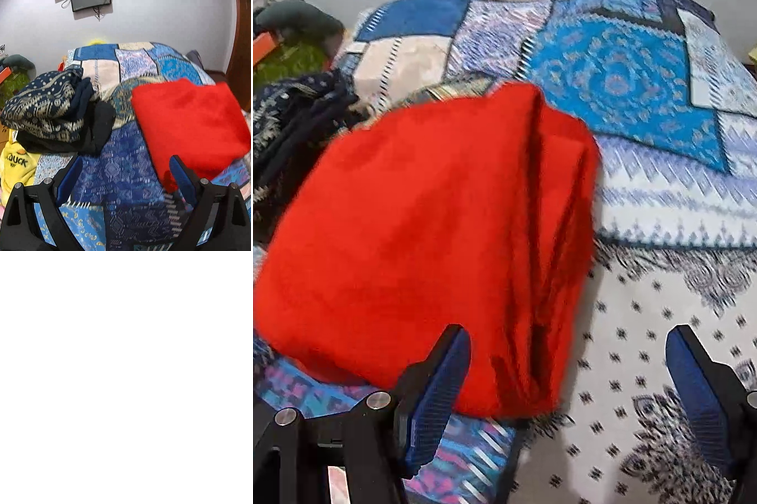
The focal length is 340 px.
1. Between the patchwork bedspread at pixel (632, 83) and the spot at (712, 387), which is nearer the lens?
spot at (712, 387)
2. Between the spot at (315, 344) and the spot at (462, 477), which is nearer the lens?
spot at (462, 477)
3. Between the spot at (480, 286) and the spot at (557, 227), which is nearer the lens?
spot at (480, 286)
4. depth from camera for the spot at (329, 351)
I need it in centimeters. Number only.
17.5
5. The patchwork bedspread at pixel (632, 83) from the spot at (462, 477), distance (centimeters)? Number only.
43.5
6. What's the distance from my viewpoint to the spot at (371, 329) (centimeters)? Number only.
17.6
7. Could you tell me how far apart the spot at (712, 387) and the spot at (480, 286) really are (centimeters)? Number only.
11.8
